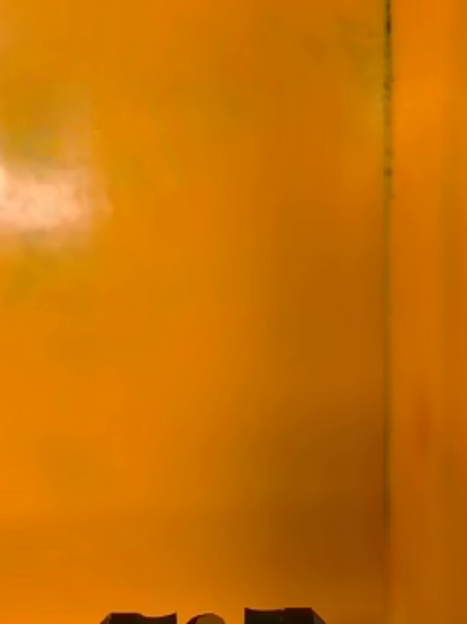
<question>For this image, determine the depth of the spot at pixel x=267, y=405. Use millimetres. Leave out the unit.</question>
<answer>257</answer>
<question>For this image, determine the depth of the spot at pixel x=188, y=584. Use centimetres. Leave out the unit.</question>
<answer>26.5</answer>
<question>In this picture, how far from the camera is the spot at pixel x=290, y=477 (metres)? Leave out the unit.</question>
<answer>0.262</answer>
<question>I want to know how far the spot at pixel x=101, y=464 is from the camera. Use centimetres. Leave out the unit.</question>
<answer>25.3</answer>
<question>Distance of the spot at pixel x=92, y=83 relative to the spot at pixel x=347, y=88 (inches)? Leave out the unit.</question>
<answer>3.3</answer>
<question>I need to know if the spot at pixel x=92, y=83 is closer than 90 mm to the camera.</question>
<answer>No.</answer>
